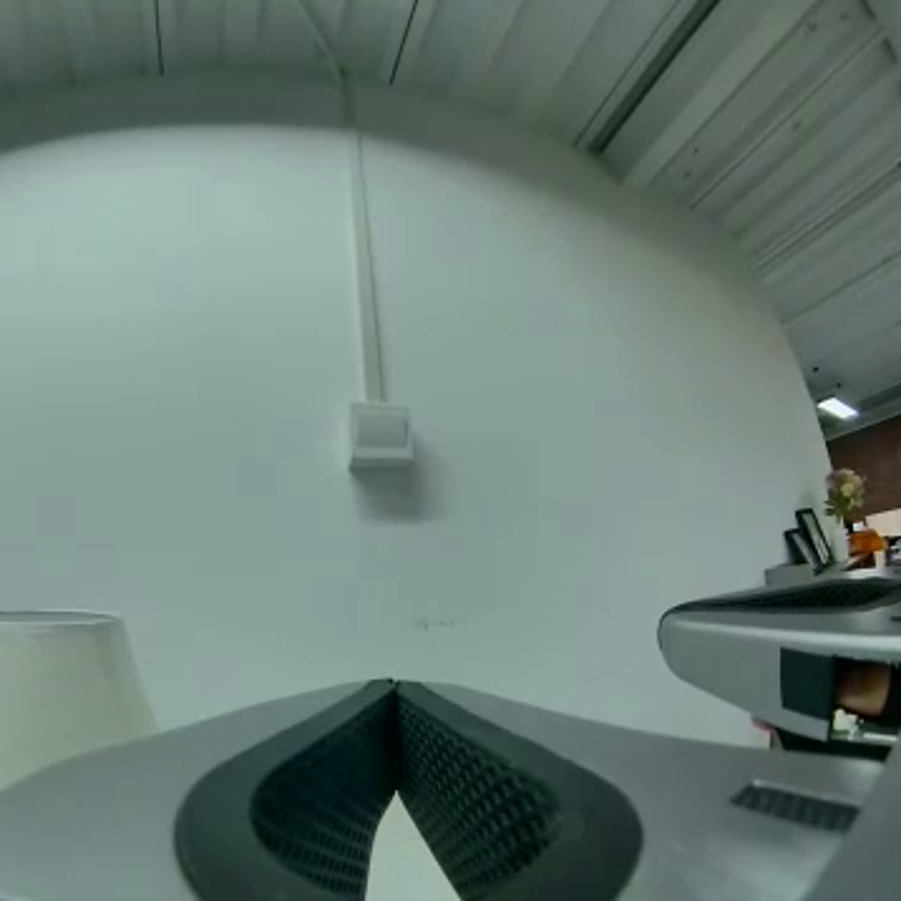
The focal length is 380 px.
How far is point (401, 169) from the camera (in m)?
0.693
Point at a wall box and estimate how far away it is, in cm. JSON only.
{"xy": [381, 436], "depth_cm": 49.7}
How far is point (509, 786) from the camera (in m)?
0.062
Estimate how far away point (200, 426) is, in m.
0.480
